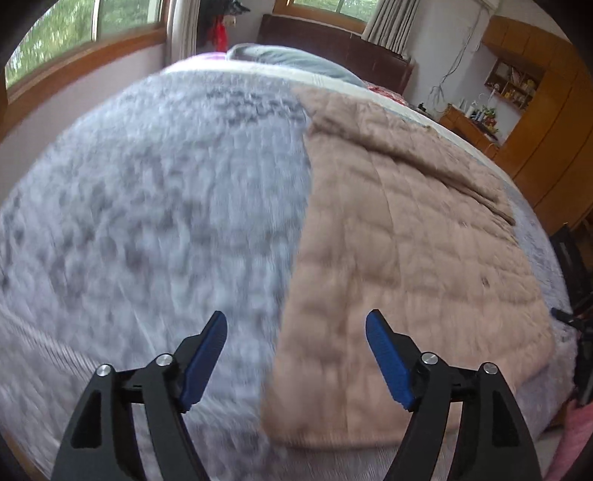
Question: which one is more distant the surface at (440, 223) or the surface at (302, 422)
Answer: the surface at (440, 223)

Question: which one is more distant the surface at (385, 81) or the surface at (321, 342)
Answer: the surface at (385, 81)

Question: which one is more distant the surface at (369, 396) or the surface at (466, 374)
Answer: the surface at (369, 396)

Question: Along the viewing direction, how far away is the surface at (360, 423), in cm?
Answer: 10.9 cm

